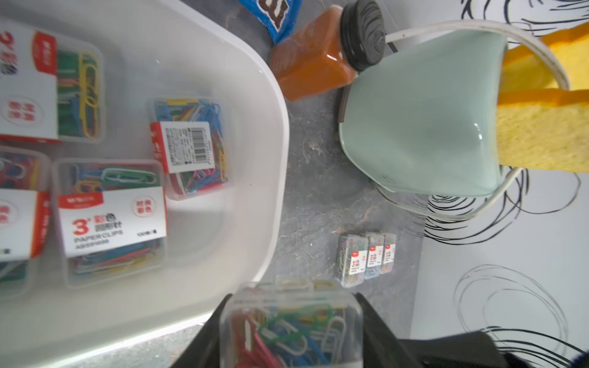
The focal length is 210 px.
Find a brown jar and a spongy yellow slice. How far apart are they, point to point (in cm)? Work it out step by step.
Brown jar: at (317, 60), depth ~ 16.2 cm
Spongy yellow slice: at (534, 118), depth ~ 17.5 cm
Offset in the image plane ~ 19.1 cm
Depth offset = 17.5 - 16.2 = 1.3 cm
Straight-line distance = sqrt(offset in the image plane**2 + depth offset**2) = sqrt(19.1**2 + 1.3**2) = 19.1 cm
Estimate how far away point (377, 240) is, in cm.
36.0
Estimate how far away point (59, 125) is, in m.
0.106
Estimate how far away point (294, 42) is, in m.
0.182
